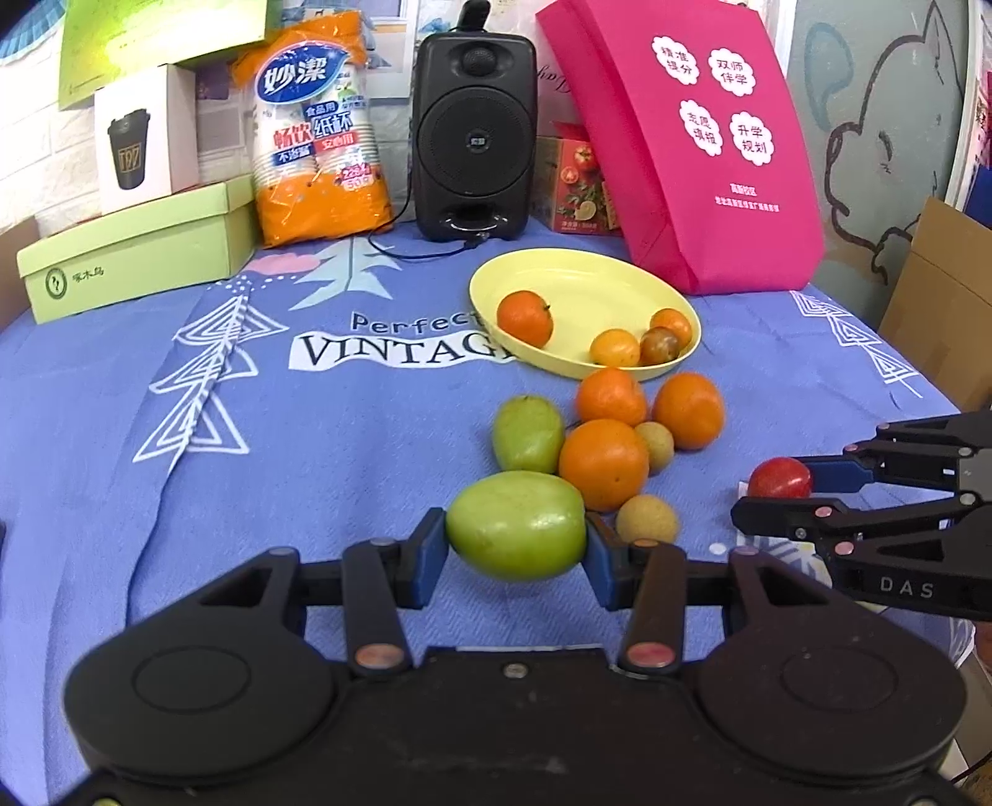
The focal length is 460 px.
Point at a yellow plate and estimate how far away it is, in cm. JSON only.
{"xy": [590, 292], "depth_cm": 40.1}
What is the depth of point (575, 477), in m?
0.201
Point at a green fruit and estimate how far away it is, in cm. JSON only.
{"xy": [518, 524], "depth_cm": 13.2}
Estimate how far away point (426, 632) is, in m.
0.156
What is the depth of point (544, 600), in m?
0.172
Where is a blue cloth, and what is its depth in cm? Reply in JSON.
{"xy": [167, 446], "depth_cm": 20.7}
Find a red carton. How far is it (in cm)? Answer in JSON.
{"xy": [570, 197], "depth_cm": 48.4}
